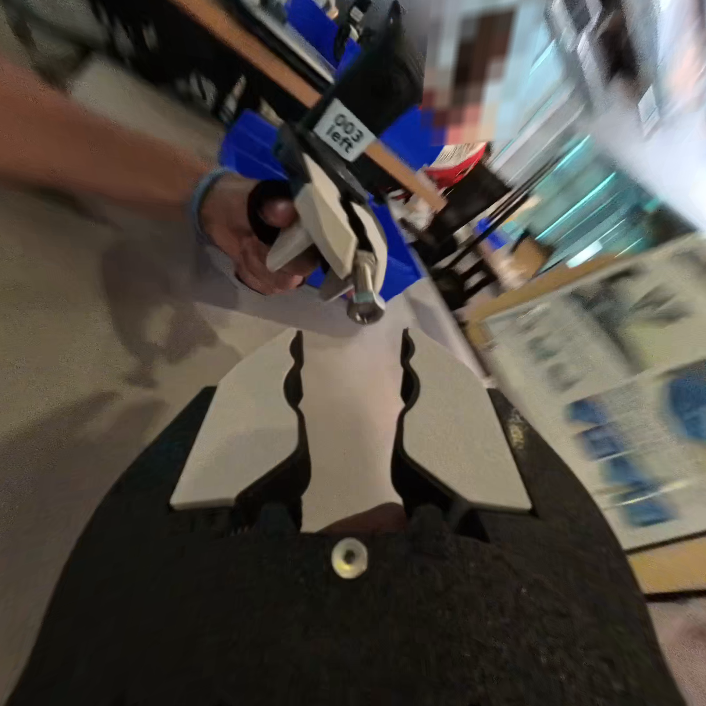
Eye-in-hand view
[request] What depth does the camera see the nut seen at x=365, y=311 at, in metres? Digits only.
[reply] 0.145
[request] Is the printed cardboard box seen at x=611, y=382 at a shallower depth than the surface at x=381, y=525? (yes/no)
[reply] No.
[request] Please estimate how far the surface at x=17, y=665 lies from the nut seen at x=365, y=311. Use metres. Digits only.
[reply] 0.220
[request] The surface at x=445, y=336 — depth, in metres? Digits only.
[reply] 0.681
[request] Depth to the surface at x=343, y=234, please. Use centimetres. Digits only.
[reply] 15.5
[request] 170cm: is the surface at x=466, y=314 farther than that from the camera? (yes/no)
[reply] Yes.
